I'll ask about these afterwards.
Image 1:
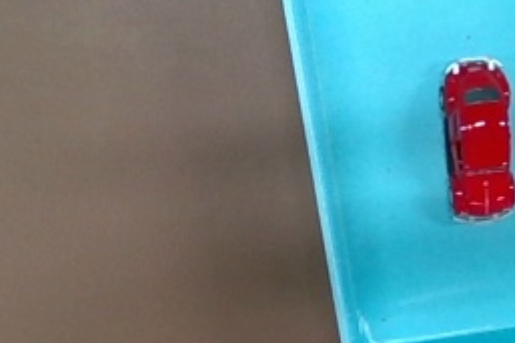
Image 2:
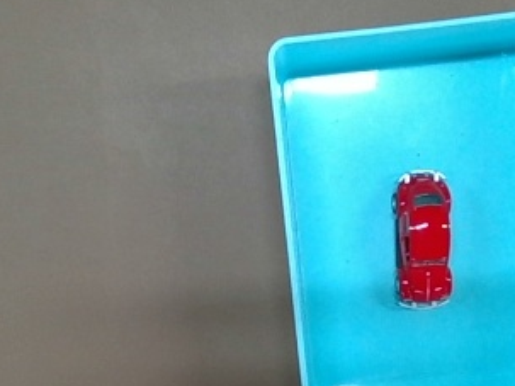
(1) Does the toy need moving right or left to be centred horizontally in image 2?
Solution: Left
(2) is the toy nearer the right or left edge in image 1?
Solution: Right
